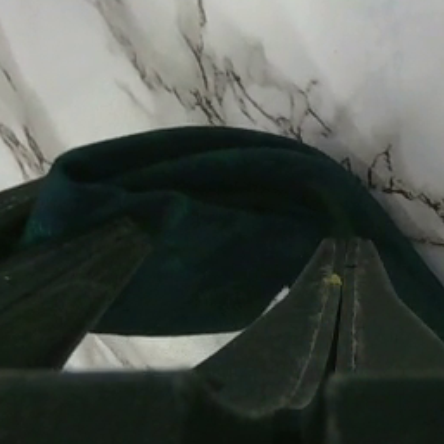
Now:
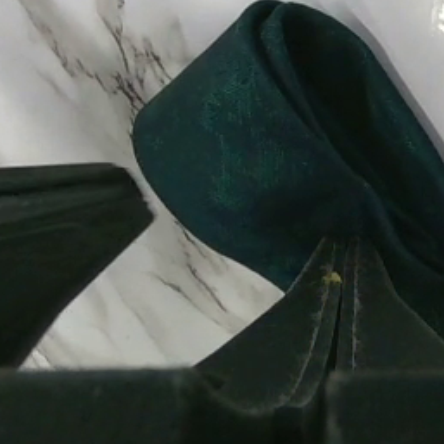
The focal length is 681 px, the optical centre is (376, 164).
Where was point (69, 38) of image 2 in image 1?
[149, 52]
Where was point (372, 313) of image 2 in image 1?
on the gripper
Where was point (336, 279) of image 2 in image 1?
on the gripper
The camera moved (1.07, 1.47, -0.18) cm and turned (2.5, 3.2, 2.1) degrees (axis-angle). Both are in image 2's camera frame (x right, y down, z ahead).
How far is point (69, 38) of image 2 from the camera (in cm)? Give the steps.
Match in image 1: (149, 52)
Lens distortion: small
Corrected for the turn = (149, 52) rotated by (-2.5, -3.2, -2.1) degrees = (104, 90)
Parallax in y = 90 - 38 = 52 px
Pixels from centre = 90 - 164 = -74 px
Depth = (focal length * move down - pixels from centre * move ahead) / parallax = (681 * 1.47 - (-74) * (-0.18)) / 52 = (1001.07 - 13.32) / 52 = 987.75 / 52 = 19.0 cm
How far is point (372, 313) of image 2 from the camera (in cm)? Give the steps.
Match in image 1: it moves with the camera, so can't triangulate
Depth by eye ≈ 9.9 cm
